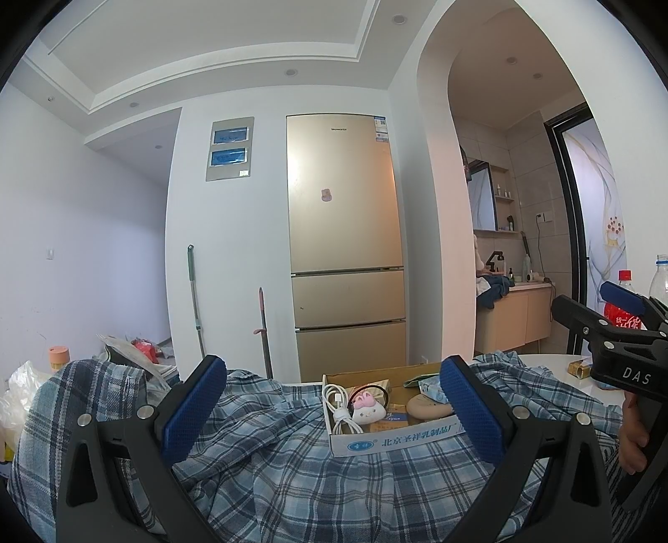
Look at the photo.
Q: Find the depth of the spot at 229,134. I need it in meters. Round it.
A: Around 1.58m.
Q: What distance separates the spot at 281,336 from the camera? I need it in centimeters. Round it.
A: Close to 162cm.
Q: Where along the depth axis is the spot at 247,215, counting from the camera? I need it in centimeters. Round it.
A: About 161cm from the camera.
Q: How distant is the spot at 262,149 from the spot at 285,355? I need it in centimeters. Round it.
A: It's about 142cm.
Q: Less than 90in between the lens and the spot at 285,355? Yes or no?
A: Yes.
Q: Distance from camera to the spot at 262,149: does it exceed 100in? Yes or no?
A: No.
